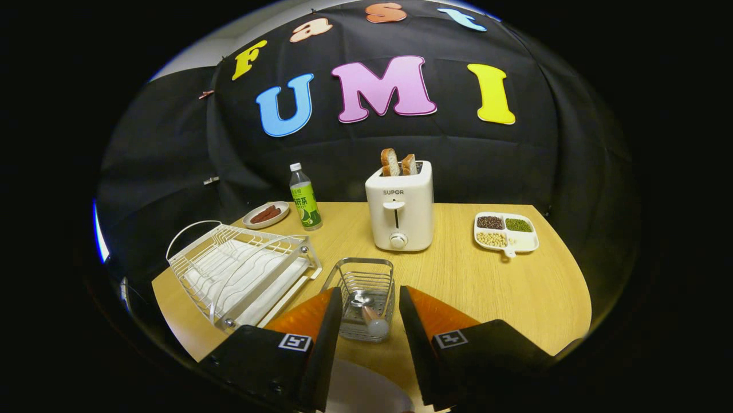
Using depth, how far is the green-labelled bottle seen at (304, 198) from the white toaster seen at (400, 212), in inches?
Just about 10.9 inches.
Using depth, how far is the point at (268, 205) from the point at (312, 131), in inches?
Just about 15.9 inches.
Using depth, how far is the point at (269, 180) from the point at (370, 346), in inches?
Just about 35.3 inches.
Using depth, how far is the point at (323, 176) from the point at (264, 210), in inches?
Just about 11.6 inches.
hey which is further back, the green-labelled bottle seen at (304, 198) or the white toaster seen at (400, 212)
Farther: the green-labelled bottle
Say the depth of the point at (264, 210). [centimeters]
The depth is 68.1 centimeters.
